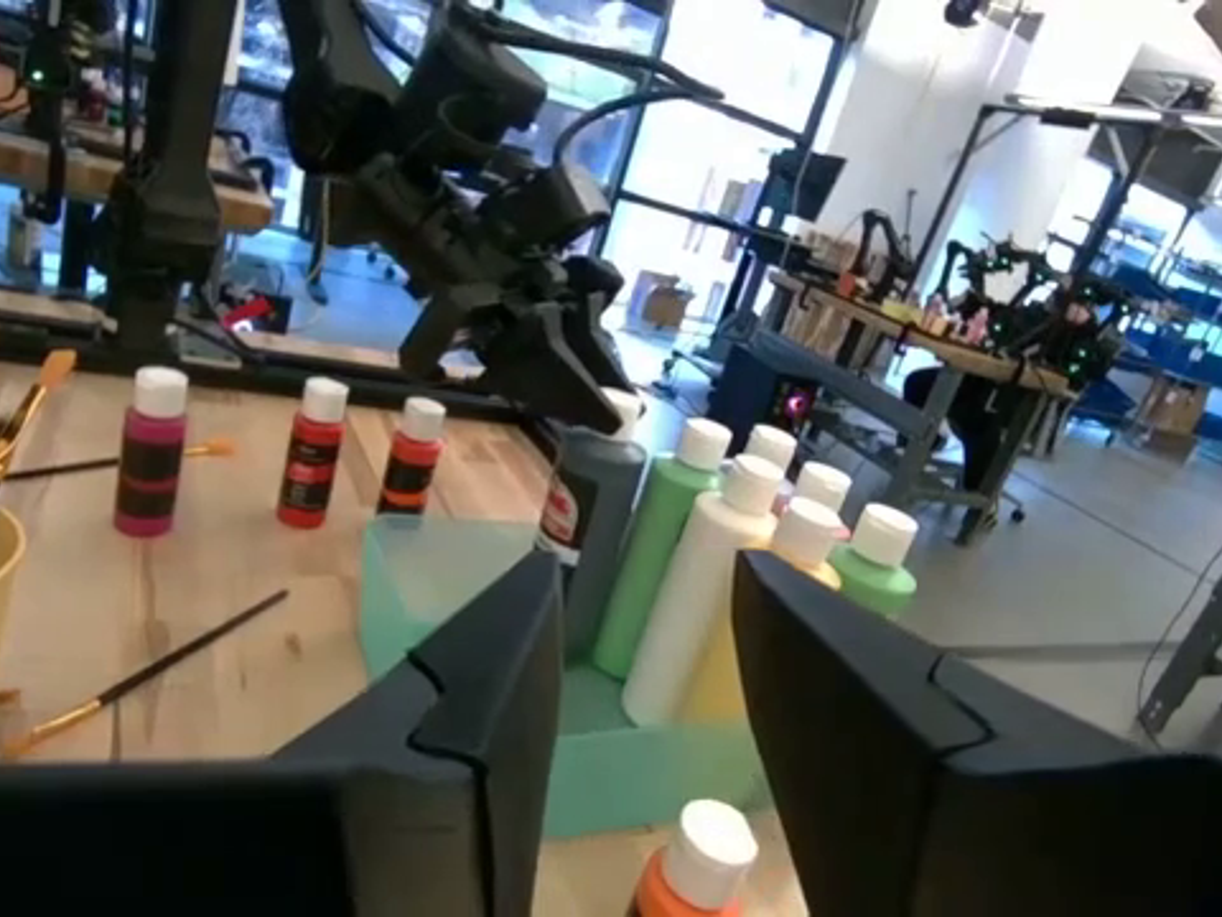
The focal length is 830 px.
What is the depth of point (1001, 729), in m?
0.063
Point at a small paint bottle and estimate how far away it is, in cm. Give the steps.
Location: (159, 416)
Edge pixels: (142, 534), (162, 368)
Size in the image = √((162 − 142)² + (534 − 368)²) = 167 px
Real size ≈ 10.2 cm
Depth = focal length × real size ÷ size in the image = 830 × 10.2 ÷ 167 = 50.7 cm
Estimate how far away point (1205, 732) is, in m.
2.587
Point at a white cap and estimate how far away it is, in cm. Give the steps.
Location: (711, 852)
Edge pixels: (674, 838), (744, 873)
Size in the image = √((744 − 674)² + (873 − 838)²) = 78 px
Real size ≈ 2.4 cm
Depth = focal length × real size ÷ size in the image = 830 × 2.4 ÷ 78 = 25.5 cm
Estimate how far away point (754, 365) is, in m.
3.611
